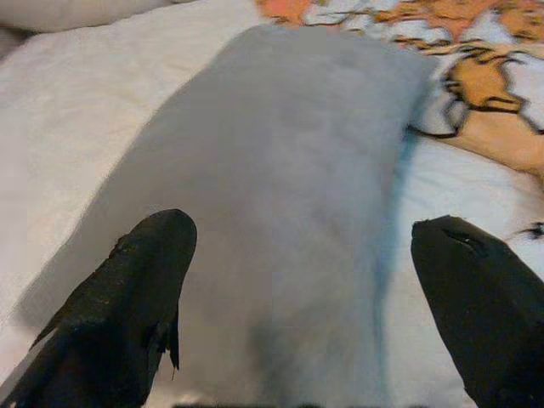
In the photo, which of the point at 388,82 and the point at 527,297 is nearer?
the point at 527,297

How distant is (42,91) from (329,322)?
0.81 meters

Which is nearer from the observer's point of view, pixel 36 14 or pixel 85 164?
pixel 85 164

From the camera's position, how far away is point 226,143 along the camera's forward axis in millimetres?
243

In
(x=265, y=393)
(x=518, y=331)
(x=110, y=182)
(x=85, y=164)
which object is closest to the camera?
(x=518, y=331)

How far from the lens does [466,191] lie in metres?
0.36

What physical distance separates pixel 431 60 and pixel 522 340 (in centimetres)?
40.3

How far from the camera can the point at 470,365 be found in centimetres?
7.5

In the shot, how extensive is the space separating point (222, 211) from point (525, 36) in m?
0.59

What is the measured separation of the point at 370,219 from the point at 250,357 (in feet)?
0.40

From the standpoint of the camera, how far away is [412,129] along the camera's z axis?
17.13 inches

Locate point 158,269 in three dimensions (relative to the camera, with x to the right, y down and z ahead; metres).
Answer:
(-0.025, 0.013, 0.075)

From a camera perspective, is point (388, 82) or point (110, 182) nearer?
point (110, 182)

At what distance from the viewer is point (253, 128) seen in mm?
247

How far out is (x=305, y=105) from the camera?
26.5 cm

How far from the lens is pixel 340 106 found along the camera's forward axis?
27.4 cm

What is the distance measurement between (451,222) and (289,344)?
0.360ft

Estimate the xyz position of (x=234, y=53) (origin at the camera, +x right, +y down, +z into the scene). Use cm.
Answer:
(-3.9, -15.3, 34.8)

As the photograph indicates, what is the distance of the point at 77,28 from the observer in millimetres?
998

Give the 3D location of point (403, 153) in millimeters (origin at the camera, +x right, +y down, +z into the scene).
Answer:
(154, -63, 415)

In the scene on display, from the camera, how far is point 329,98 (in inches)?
10.88

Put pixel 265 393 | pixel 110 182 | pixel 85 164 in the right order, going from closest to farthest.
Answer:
pixel 265 393 → pixel 110 182 → pixel 85 164

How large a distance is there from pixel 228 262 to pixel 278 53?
0.22 meters
